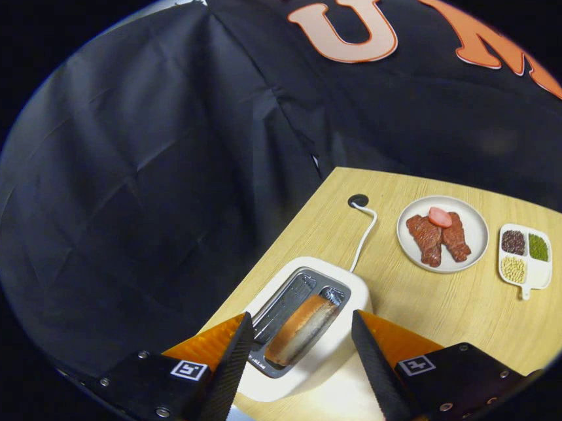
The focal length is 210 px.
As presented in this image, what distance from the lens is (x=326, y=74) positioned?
0.603 m

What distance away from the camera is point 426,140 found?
51.8cm

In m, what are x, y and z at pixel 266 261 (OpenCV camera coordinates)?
(-0.037, 0.143, 0.512)

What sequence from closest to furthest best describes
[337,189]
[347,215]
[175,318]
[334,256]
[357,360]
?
[357,360]
[334,256]
[347,215]
[337,189]
[175,318]

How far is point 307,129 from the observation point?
33.67 inches

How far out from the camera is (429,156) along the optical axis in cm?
54.8

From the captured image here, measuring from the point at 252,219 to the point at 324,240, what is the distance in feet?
1.791

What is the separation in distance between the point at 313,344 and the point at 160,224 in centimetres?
67.5

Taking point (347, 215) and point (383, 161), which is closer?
point (347, 215)

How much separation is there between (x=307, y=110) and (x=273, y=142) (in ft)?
0.698

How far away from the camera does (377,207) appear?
496 millimetres

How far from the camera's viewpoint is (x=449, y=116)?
391 mm

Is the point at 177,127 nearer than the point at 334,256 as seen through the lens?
No

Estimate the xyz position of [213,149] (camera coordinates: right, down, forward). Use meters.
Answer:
(-0.257, -0.267, 0.758)

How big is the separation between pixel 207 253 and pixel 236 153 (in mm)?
480

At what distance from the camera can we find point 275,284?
258 mm

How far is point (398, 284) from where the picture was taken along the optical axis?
1.079 feet
